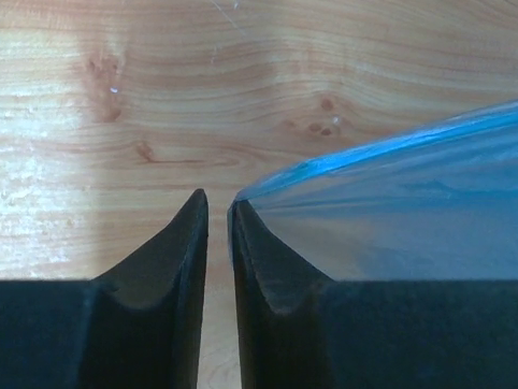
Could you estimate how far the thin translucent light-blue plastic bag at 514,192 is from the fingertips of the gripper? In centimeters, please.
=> about 15.2 cm
